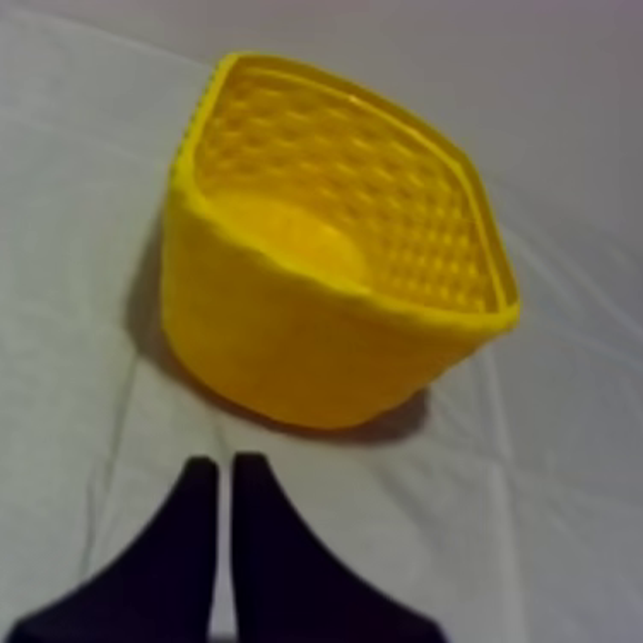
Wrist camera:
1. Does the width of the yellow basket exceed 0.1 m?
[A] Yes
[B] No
A
